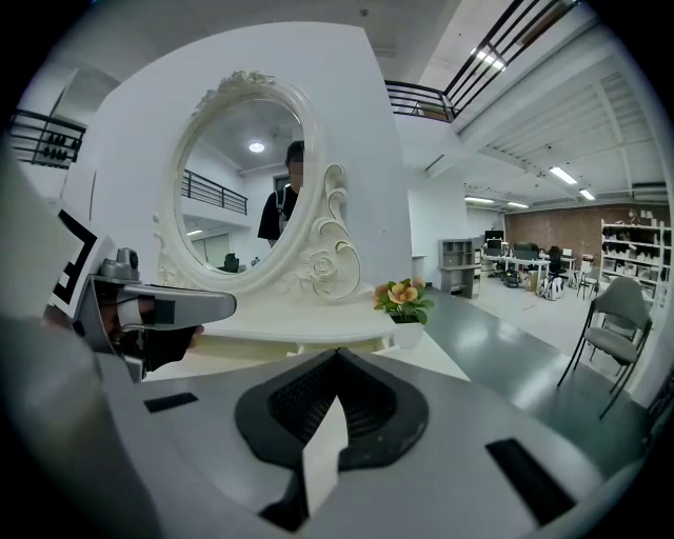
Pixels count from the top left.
**Question:** Can you tell how far the spot at (203, 368) is from the camera?
**Answer:** Looks like 252 mm.

**Question:** Can you tell how far the spot at (353, 203) is from the camera?
**Answer:** Looks like 359 mm.

**Question:** Can you tell how far the spot at (347, 137) is from the camera?
**Answer:** Looks like 330 mm.

**Question:** Can you tell how far the spot at (320, 226) is from the camera?
**Answer:** Looks like 329 mm.

**Question:** Can you tell how far the spot at (445, 233) is from the camera?
**Answer:** Looks like 2928 mm.

**Question:** Can you tell how far the spot at (357, 165) is from the camera?
**Answer:** Looks like 345 mm.

**Question:** Quick one: depth of the spot at (234, 356)?
**Answer:** Depth: 308 mm.

